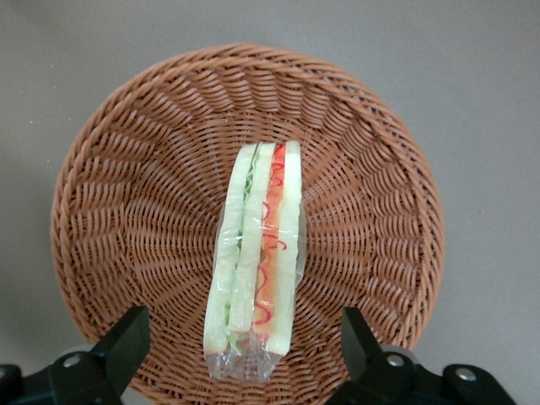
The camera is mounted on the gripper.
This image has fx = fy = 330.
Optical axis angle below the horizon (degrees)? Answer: 82
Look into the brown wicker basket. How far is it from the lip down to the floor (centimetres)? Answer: 4
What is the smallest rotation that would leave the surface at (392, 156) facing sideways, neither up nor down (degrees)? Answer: 23
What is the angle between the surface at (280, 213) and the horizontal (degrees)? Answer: 34
